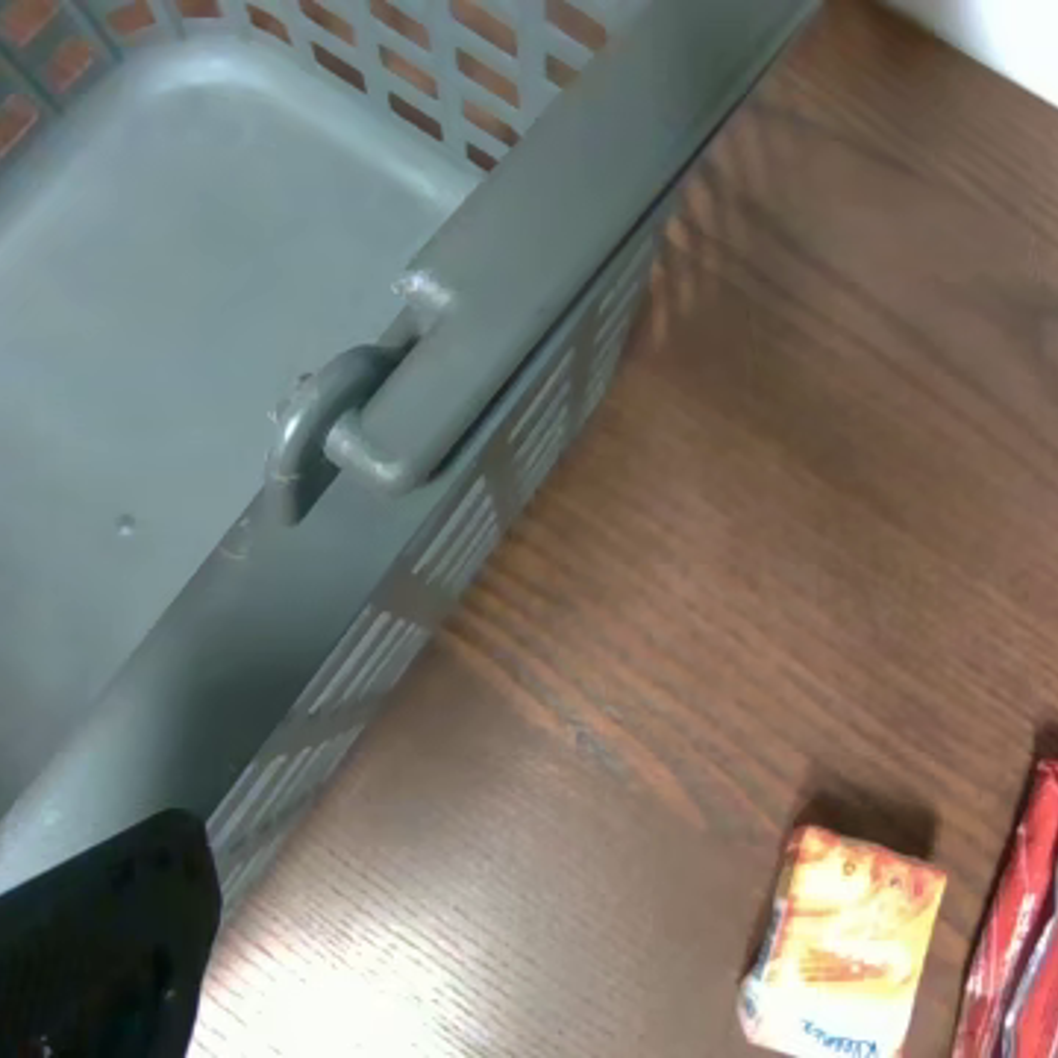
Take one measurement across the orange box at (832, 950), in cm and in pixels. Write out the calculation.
True size ≈ 5.3 cm
Edges: (770, 930), (918, 978)
Size in the image = √((918 - 770)² + (978 - 930)²) = 156 px
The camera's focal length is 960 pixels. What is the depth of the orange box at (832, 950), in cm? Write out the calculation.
Distance = focal length × true size / size in the image = 960 × 5.3 / 156 = 32.6 cm
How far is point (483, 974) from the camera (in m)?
0.346
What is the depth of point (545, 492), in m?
0.381
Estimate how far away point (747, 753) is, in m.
0.367
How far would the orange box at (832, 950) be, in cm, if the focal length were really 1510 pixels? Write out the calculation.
Distance = focal length × true size / size in the image = 1510 × 5.3 / 156 = 51.3 cm
